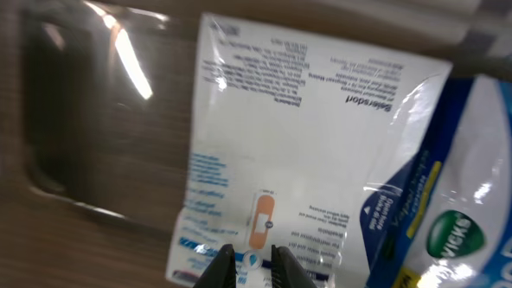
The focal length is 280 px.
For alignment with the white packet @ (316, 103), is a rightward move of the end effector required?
Yes

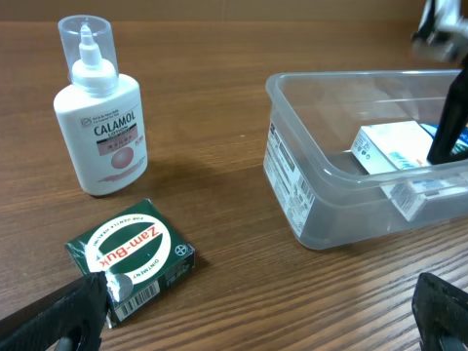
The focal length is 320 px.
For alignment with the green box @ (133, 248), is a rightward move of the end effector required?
No

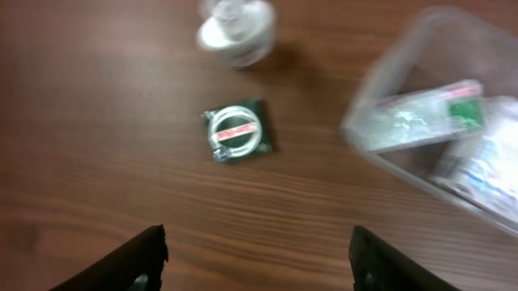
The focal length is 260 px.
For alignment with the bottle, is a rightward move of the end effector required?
No

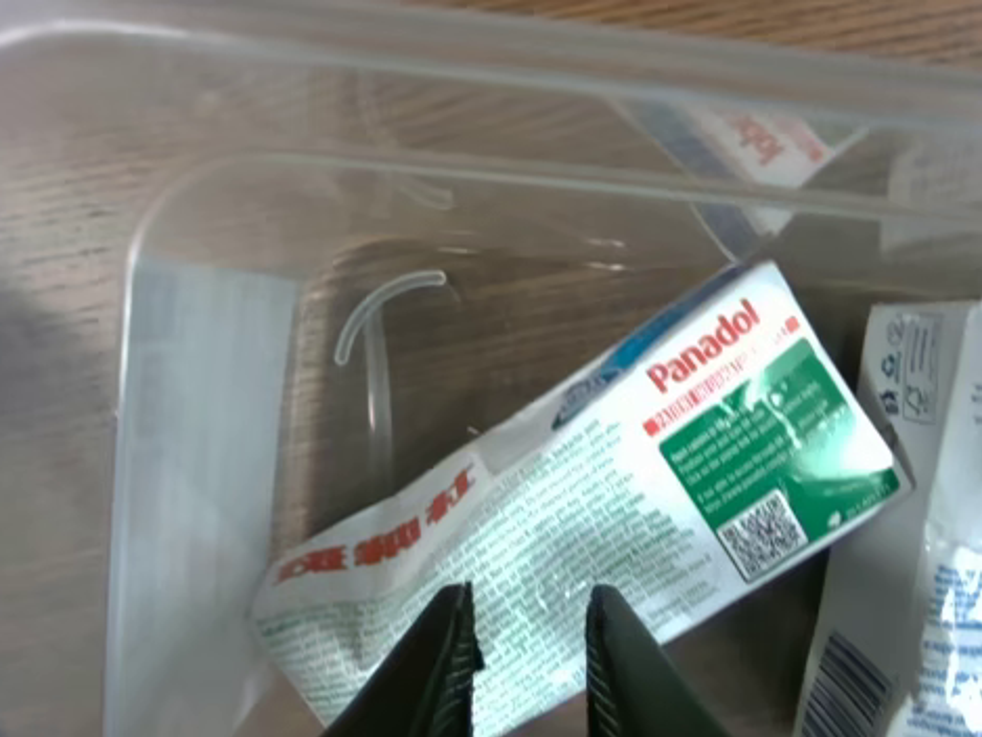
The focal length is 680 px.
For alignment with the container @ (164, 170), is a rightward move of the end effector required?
No

